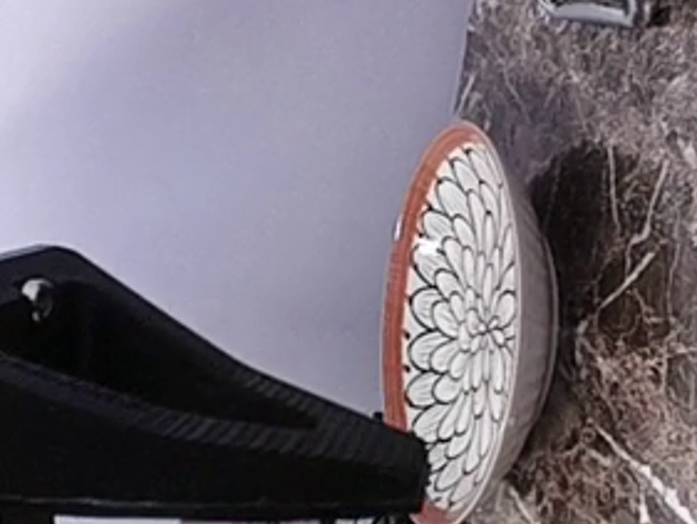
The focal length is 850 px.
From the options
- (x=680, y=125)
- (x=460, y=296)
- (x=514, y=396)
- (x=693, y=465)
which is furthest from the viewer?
(x=460, y=296)

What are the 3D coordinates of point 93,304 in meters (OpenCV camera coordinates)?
(-0.040, 0.006, 0.130)

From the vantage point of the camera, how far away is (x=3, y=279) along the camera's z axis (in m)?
0.12

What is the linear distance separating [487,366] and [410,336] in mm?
90

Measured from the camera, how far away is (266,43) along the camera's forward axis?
0.55 m

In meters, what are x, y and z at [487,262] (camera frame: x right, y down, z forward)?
(0.071, 0.000, 0.435)

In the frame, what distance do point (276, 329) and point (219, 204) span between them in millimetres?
102

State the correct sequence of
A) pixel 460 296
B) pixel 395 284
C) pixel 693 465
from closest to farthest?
pixel 693 465
pixel 460 296
pixel 395 284

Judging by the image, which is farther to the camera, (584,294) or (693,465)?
(584,294)

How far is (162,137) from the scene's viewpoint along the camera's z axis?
0.56m

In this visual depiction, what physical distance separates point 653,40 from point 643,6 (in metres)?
0.02

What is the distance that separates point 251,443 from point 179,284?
0.51m

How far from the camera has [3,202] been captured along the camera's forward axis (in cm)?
55.3

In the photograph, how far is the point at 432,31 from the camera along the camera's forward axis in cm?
56.2

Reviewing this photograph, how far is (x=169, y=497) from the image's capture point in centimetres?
9.4

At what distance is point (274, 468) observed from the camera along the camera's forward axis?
0.317ft

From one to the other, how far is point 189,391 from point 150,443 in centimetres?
3.2

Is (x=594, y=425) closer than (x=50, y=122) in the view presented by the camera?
Yes

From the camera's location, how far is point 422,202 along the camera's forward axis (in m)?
0.48

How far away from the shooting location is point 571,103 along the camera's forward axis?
0.38 m

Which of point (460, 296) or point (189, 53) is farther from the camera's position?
point (189, 53)

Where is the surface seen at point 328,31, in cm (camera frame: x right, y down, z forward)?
(-1.3, -15.3, 55.2)
